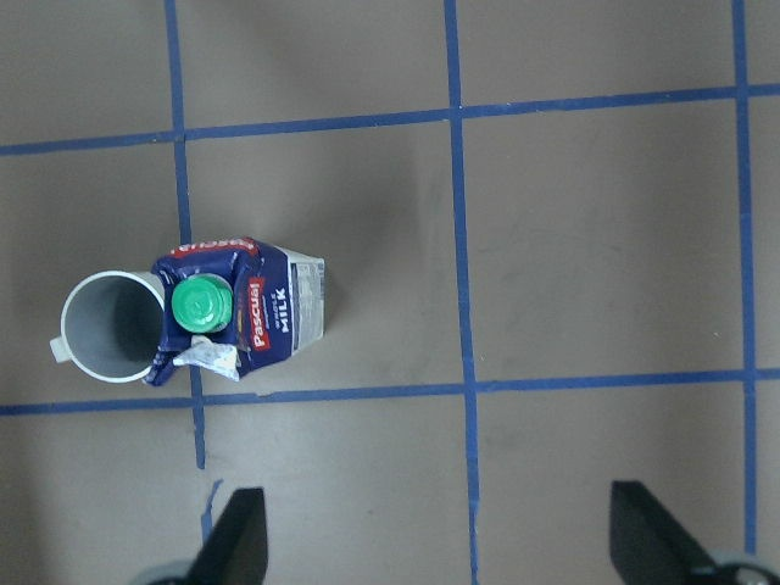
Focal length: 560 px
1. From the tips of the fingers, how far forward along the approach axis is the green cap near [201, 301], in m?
0.15 m
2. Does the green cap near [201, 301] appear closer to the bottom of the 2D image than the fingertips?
no
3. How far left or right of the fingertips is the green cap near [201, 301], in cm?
left 12 cm
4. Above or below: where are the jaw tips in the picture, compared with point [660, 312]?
below
